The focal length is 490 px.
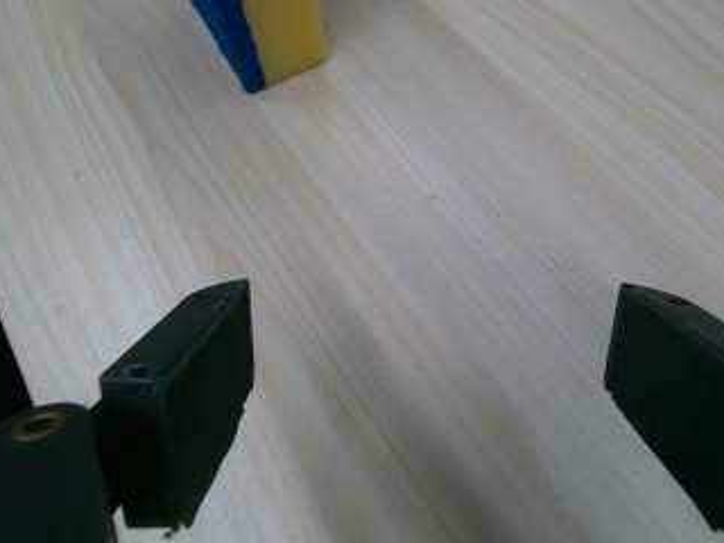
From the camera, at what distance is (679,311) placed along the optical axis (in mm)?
80

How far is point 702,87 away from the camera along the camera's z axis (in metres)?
0.17

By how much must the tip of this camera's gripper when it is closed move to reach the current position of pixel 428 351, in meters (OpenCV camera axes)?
(0.007, 0.015, 0.033)

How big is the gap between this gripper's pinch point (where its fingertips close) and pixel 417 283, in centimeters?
4.1

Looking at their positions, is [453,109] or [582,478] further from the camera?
[453,109]

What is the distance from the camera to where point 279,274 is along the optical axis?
0.515 feet

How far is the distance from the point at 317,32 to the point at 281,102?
1.09 inches

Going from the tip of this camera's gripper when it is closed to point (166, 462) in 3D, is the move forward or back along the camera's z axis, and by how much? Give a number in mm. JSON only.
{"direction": "back", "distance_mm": 45}

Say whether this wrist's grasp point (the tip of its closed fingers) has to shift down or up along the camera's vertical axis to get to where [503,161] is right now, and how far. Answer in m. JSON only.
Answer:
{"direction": "up", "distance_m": 0.046}

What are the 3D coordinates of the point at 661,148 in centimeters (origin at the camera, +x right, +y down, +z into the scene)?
(10.3, -4.2, 16.3)

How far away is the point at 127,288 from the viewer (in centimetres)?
16.0

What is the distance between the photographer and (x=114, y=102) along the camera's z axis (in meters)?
0.19

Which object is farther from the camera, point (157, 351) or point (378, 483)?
point (378, 483)

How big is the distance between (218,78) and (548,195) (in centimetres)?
13.0

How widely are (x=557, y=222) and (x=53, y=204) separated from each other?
0.563ft

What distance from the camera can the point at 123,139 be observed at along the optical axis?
182 millimetres

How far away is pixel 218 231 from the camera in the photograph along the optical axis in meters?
0.16

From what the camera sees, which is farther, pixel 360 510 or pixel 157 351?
pixel 360 510

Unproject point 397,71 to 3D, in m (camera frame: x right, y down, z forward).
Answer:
(0.013, -0.075, 0.184)

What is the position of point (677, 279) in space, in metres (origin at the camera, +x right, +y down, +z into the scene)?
(0.097, 0.002, 0.147)

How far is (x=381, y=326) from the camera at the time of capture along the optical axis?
0.15 metres

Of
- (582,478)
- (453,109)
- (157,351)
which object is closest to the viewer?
(157,351)

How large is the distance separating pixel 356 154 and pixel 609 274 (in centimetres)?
9.2

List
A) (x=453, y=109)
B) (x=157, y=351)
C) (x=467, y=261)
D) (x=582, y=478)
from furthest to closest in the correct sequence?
(x=453, y=109) → (x=467, y=261) → (x=582, y=478) → (x=157, y=351)

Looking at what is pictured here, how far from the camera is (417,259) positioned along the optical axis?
0.16m

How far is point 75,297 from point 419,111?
13.1 cm

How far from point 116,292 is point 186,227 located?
0.03 meters
